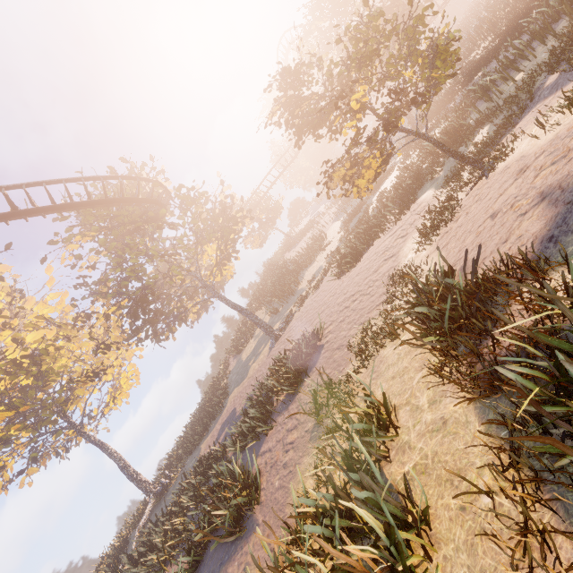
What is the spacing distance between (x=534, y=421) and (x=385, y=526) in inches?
79.7

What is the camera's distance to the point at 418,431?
481 cm

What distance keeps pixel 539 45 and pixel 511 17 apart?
51.5 feet

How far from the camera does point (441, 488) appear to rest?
3.70 m

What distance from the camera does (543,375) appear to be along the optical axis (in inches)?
117

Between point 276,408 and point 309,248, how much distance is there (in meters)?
24.6

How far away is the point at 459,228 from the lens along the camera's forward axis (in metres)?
8.74

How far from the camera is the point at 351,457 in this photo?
5.20 meters

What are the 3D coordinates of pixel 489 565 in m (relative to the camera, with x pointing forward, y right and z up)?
(2.69, 1.90, -2.62)

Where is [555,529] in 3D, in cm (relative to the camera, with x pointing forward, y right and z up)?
(220, 207, -187)

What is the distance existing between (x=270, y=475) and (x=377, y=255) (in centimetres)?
1030

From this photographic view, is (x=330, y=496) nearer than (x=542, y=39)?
Yes

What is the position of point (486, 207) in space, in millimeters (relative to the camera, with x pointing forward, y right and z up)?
(7863, 5492, 2175)

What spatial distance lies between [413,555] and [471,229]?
7556mm

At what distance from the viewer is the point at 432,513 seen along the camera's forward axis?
3594 mm

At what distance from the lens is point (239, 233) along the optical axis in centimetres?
2662

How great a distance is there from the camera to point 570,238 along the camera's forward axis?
13.9ft

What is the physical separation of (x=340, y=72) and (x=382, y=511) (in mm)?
10468

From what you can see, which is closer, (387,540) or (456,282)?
(387,540)

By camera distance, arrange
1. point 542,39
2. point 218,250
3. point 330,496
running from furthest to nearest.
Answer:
point 218,250 > point 542,39 > point 330,496

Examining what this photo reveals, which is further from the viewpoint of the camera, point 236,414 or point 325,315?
point 236,414

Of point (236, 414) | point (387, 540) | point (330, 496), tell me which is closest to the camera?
point (387, 540)

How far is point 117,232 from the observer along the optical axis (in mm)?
20859
